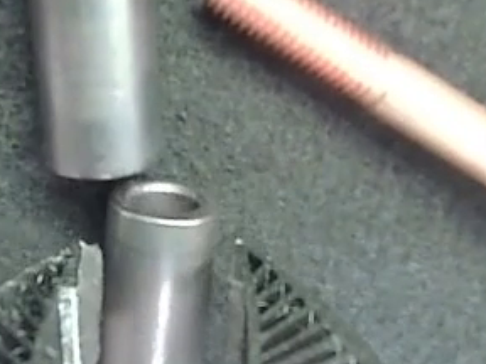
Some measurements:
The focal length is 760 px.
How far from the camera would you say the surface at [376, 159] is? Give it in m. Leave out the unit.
0.136
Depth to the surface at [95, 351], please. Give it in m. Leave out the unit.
0.123
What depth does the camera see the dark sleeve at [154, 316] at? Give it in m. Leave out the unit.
0.118
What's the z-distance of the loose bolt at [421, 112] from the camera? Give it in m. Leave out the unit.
0.124
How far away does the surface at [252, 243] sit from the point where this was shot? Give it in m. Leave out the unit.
0.138
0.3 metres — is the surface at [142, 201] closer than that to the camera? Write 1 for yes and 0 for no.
1
